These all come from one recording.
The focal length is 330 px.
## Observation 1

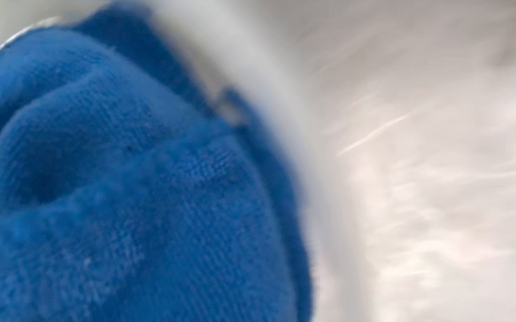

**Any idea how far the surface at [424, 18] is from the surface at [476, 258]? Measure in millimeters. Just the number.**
110

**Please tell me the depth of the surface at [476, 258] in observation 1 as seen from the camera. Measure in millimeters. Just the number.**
181

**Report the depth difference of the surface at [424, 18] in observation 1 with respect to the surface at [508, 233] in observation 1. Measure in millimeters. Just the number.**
-30

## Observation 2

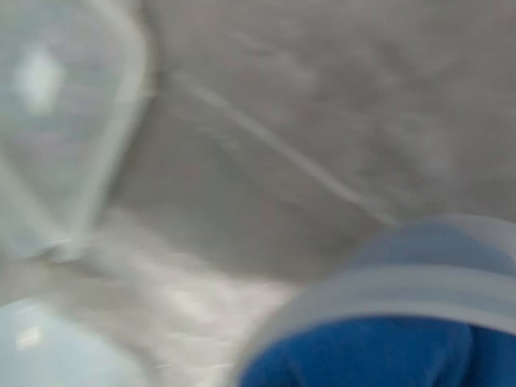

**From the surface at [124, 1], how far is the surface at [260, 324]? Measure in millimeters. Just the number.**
193

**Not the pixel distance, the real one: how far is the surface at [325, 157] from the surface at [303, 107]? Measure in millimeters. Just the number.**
25

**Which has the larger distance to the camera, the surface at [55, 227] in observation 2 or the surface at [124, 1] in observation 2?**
surface at [55, 227] in observation 2

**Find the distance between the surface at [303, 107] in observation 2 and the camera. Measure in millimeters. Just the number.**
156

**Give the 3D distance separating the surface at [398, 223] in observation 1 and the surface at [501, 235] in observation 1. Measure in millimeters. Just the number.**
47

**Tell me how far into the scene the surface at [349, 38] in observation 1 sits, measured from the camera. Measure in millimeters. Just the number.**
147

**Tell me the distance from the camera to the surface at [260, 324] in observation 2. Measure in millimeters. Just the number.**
200

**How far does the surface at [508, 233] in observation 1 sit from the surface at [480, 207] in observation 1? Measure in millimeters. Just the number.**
20

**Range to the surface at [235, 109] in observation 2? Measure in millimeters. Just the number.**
179

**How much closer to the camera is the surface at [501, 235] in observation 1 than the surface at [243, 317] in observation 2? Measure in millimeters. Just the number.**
30

